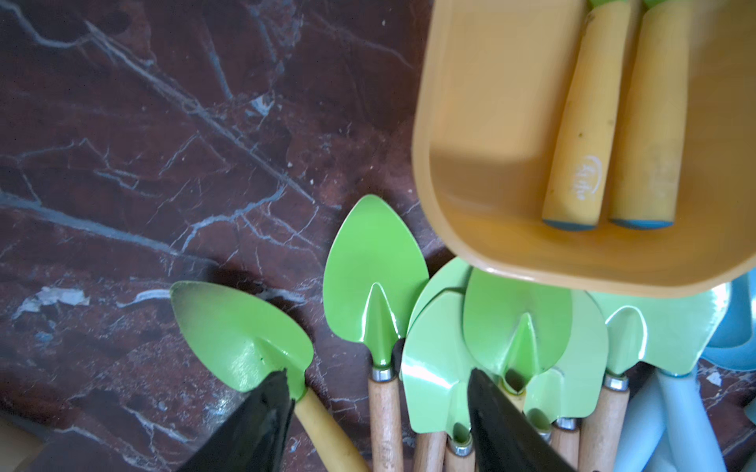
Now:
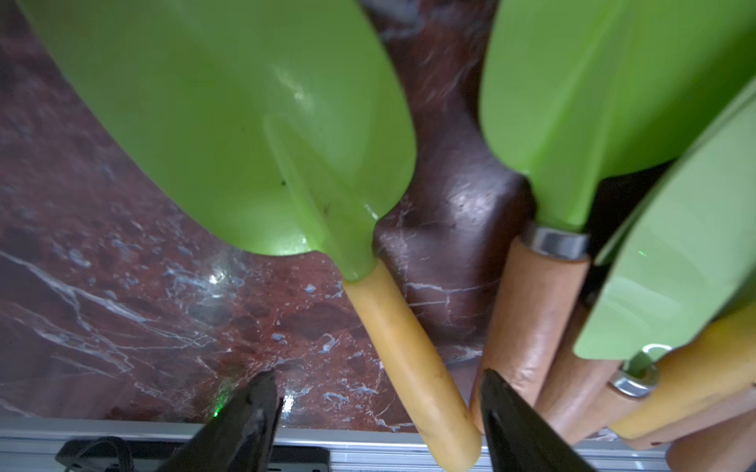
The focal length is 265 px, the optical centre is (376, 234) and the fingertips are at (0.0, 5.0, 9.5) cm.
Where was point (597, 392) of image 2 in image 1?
[442, 455]
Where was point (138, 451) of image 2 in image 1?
out of view
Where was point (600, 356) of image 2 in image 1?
[428, 430]
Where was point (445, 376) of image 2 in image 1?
[352, 454]
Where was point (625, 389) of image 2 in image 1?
[456, 451]
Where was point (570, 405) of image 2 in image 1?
[426, 465]
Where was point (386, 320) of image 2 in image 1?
[313, 421]
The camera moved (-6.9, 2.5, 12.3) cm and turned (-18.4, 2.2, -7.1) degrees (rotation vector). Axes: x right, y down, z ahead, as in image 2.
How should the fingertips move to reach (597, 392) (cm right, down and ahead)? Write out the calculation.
In image 1: (442, 455)
Lens distortion: small
Corrected for the turn = (442, 455) rotated by (18.4, -2.2, 7.1) degrees = (403, 342)
Parallax in x = 403 - 597 = -194 px
Pixels from centre = 403 - 376 = 27 px
Depth = (focal length * move right - pixels from centre * move ahead) / parallax = (265 * (-6.9) - 27 * 12.3) / (-194) = (-1828.5 - 332.1) / (-194) = -2160.6 / (-194) = 11.1 cm
Right of the camera ~ 9.3 cm
Down from the camera ~ 6.2 cm
From the fingertips = (right, down, depth) - fingertips = (9.3, 6.2, 11.1) - (0.0, 5.0, 9.5) = (9.3, 1.2, 1.6) cm
If I closed now, would that point be between the fingertips? no
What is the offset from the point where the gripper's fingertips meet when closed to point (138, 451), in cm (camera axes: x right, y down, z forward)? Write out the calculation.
In image 1: out of view, so can't triangulate
Depth by eye ~ 19.4 cm
Right of the camera ~ -17.5 cm
Down from the camera ~ 14.9 cm
From the fingertips = (right, down, depth) - fingertips = (-17.5, 14.9, 19.4) - (0.0, 5.0, 9.5) = (-17.5, 9.9, 9.9) cm
If I closed now, would that point be between the fingertips? no
